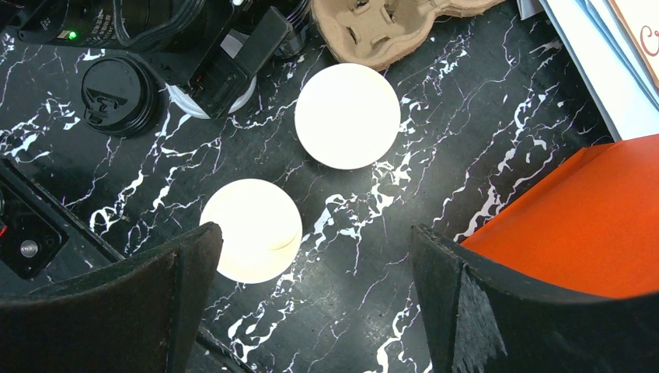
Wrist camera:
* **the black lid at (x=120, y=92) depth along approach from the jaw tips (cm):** 23.5
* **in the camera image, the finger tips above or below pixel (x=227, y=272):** above
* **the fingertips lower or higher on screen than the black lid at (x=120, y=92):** lower
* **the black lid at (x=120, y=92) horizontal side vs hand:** left
